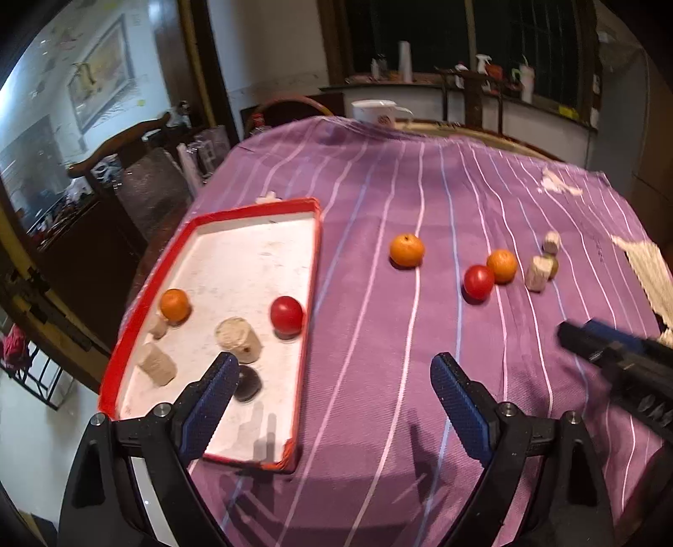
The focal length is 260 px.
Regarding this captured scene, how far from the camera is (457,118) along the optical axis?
1.217 meters

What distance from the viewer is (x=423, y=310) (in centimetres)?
22.0

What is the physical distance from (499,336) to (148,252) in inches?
22.89

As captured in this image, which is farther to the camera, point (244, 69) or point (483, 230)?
point (244, 69)

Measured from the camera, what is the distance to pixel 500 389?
15.7cm

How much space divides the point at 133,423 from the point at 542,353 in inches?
10.62

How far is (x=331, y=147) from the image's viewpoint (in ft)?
1.664

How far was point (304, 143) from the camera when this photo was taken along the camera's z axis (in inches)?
19.57

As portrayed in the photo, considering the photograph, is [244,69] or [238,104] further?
[238,104]

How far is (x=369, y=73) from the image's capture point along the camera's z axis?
4.140 feet

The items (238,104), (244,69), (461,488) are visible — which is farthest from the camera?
(238,104)

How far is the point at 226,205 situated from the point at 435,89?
1.515 m

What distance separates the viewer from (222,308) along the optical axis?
0.817 feet

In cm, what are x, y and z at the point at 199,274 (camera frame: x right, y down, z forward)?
(-17.1, -1.0, 29.4)

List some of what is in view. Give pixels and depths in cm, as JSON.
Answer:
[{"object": "mug", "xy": [376, 112], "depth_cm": 47.6}]

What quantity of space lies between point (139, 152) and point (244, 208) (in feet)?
1.917

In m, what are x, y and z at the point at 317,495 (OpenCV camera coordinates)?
(-0.012, 0.140, 0.128)

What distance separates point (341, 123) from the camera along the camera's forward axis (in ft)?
1.615
